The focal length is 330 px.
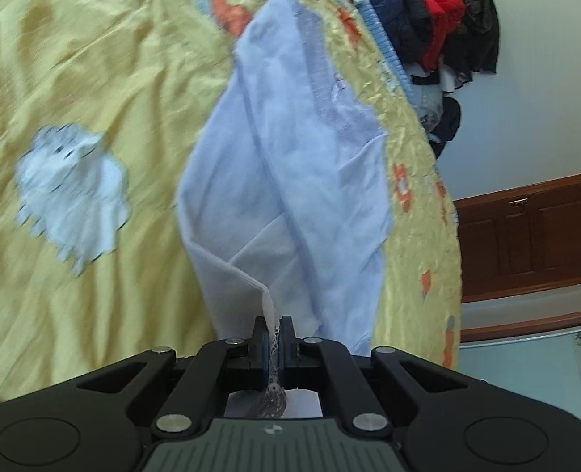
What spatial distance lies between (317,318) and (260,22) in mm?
294

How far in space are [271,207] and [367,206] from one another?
7.85 inches

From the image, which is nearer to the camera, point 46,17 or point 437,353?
point 46,17

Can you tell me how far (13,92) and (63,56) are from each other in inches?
1.54

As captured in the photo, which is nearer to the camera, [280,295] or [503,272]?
[280,295]

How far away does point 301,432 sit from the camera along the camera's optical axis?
0.056 meters

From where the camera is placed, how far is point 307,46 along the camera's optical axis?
1.178 ft

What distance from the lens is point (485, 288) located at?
7.995ft

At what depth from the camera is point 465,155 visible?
2104 mm

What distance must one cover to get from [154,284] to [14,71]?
141mm

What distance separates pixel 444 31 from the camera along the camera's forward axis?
1.321 meters

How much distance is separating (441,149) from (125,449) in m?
2.257

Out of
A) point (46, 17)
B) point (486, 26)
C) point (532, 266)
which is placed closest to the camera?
point (46, 17)

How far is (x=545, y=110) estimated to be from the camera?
5.436 ft

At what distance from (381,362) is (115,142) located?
0.166 meters

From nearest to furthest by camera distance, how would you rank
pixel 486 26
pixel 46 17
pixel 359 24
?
pixel 46 17
pixel 359 24
pixel 486 26

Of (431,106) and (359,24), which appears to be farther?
(431,106)

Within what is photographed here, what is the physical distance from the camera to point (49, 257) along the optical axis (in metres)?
0.125

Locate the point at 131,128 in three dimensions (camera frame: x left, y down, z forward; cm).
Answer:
(8.9, -6.1, 16.8)

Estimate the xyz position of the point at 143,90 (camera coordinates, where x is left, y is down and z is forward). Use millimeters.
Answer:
(88, -89, 175)

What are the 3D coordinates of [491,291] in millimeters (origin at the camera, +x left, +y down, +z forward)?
(-1690, 445, 2413)

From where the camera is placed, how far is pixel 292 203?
0.282 m

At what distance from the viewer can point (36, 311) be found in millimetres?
115
